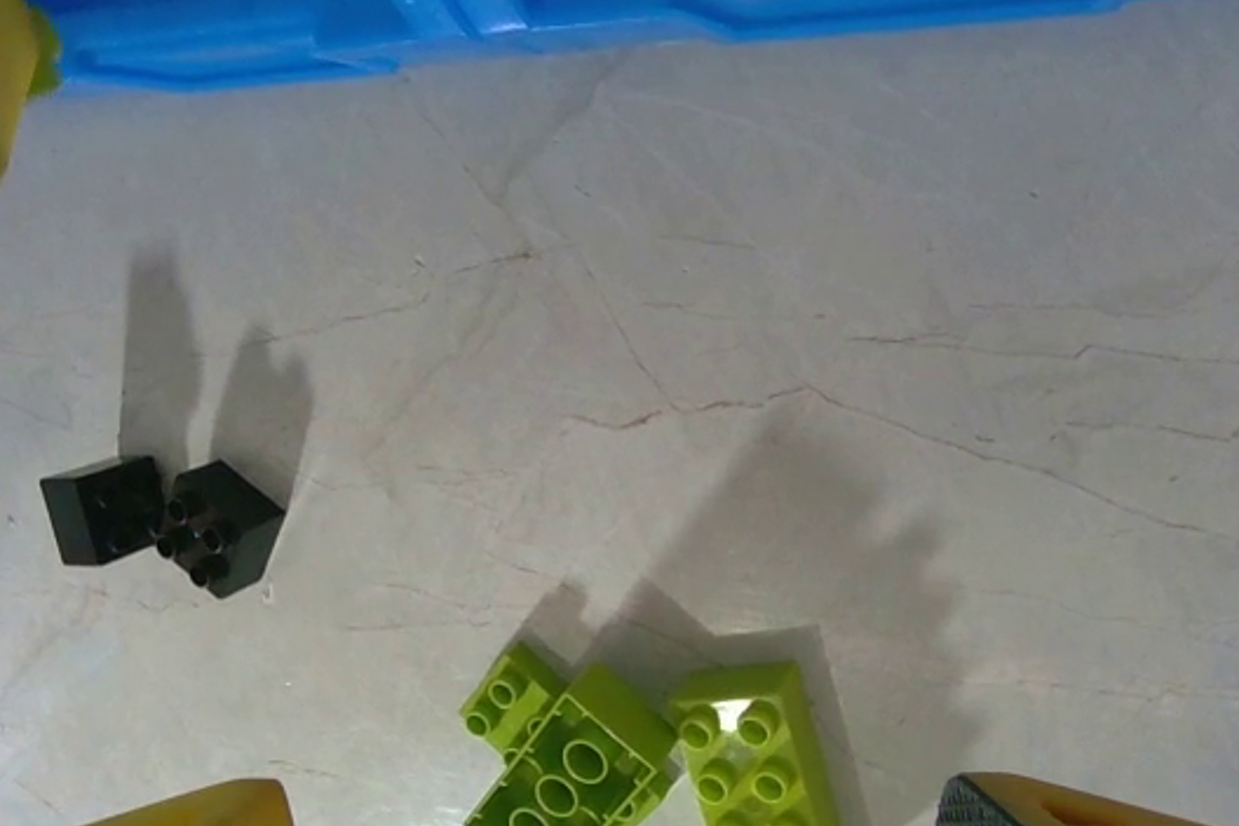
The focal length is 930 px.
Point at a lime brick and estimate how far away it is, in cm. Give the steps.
Position in the image: (749, 745)
Edge pixels: (703, 806), (823, 774)
Apparent span = sqrt((823 - 703)^2 + (806 - 774)^2) = 124 px
Actual span ≈ 3.3 cm
Distance from the camera = focal length * actual span / apparent span = 930 * 3.3 / 124 = 24.8 cm
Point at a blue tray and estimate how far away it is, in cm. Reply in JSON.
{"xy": [167, 1], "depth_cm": 20.9}
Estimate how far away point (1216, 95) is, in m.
0.179
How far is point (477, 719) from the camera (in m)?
0.286
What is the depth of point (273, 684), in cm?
33.8
